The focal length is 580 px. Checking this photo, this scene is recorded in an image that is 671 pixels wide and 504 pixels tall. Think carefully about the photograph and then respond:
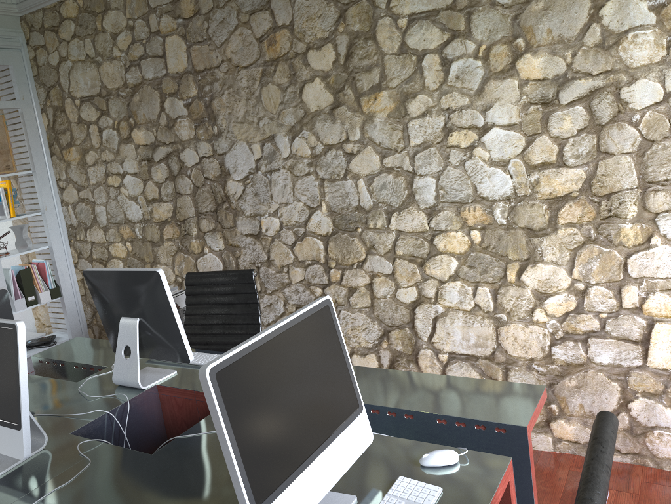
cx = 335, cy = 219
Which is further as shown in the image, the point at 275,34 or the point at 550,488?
the point at 275,34

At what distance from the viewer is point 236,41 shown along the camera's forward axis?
325cm

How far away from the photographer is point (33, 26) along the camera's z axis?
4139mm

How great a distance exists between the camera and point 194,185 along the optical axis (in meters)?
3.65

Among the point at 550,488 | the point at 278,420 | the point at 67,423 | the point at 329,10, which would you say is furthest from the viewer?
the point at 329,10

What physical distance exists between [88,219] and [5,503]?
2.86 metres

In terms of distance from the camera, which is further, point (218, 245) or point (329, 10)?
point (218, 245)

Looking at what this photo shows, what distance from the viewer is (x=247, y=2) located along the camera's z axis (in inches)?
124

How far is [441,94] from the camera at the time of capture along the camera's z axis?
2.71 metres

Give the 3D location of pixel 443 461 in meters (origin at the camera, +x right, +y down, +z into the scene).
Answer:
(0.28, 0.64, 1.53)

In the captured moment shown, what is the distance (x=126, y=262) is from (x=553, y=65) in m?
3.11

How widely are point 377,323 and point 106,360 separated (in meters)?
1.37

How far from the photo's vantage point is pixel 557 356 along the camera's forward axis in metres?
2.67

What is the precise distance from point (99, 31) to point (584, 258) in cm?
323

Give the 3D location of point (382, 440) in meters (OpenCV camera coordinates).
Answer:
(0.14, 0.65, 1.71)

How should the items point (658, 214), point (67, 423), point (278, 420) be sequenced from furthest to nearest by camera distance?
point (658, 214), point (67, 423), point (278, 420)

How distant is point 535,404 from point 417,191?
1309 mm

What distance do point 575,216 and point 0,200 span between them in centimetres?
379

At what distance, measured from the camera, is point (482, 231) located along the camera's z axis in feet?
8.99

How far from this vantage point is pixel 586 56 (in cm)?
236

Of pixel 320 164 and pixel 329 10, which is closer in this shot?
pixel 329 10

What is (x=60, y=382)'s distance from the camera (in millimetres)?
2552

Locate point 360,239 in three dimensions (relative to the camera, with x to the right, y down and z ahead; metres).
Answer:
(0.13, 0.11, 3.09)
